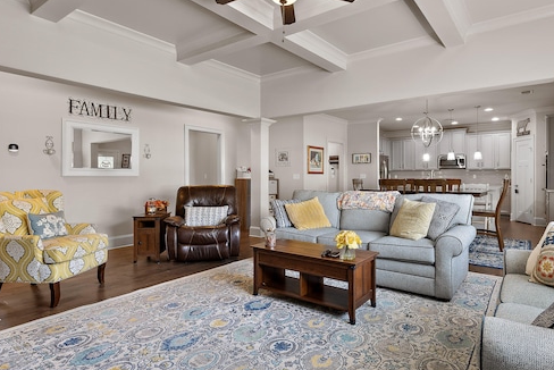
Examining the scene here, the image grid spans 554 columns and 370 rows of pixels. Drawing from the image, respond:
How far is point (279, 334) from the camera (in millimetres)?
2392

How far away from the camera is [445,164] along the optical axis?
30.8 feet

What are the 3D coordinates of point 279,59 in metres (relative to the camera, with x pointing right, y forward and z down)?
(0.05, 5.13, -1.90)

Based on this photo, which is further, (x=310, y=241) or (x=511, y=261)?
(x=310, y=241)

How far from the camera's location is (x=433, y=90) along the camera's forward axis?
4.24m

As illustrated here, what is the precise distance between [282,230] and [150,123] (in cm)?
330

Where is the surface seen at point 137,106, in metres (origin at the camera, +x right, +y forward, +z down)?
(-2.30, 5.74, -1.31)

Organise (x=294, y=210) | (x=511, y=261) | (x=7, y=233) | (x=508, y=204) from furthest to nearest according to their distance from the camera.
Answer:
(x=508, y=204) > (x=294, y=210) > (x=7, y=233) > (x=511, y=261)

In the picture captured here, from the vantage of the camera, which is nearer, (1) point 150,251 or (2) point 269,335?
(2) point 269,335

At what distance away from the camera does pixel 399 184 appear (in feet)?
20.8

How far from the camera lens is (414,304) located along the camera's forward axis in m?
2.86

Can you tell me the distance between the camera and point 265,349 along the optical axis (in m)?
2.20

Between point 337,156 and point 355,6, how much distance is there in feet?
18.0

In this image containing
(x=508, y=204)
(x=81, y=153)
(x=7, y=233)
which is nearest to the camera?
(x=7, y=233)

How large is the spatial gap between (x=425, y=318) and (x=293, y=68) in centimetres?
422

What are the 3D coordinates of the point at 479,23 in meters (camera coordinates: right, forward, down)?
(2.35, 3.81, -1.87)

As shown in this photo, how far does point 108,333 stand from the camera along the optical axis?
2473 mm

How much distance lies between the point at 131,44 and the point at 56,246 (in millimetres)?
2627

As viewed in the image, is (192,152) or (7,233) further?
(192,152)

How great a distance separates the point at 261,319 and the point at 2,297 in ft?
8.16

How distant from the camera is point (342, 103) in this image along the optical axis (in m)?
5.10

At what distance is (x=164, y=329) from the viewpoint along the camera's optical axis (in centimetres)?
251

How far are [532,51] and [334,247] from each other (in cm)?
309
